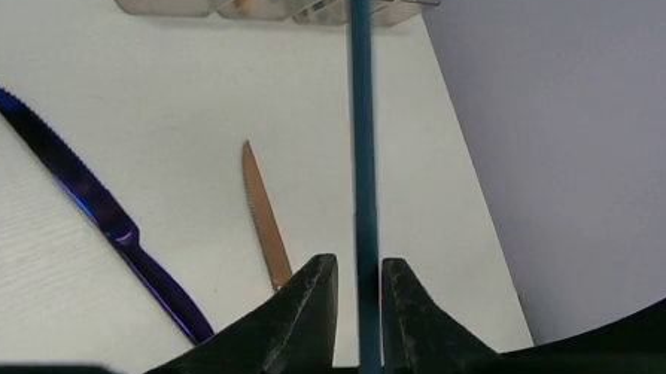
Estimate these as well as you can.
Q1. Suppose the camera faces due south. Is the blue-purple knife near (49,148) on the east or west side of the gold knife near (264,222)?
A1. East

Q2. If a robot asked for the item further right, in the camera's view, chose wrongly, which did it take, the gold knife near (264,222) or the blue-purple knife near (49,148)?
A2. The blue-purple knife

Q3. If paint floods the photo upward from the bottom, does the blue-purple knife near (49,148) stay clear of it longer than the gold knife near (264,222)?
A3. Yes

